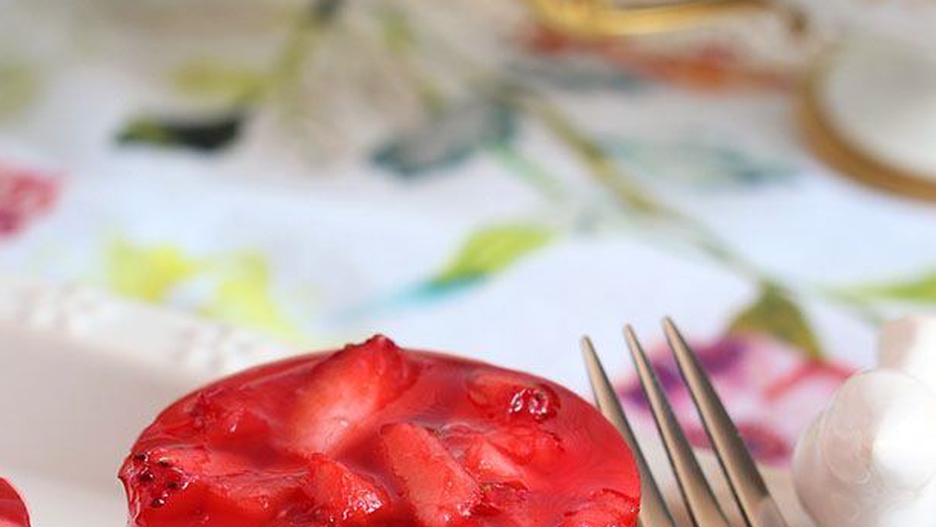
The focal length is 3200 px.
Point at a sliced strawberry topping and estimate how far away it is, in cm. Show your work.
Pixel: (375, 510)
Opposite edges: (131, 526), (637, 492)
Apparent span = √((637 − 131)² + (526 − 492)²) = 507 px
True span ≈ 5.1 cm
Depth = focal length × true span ÷ apparent span = 3200 × 5.1 ÷ 507 = 32.2 cm
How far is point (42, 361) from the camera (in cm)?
38.9
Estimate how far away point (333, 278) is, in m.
0.462
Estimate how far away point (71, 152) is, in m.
0.486
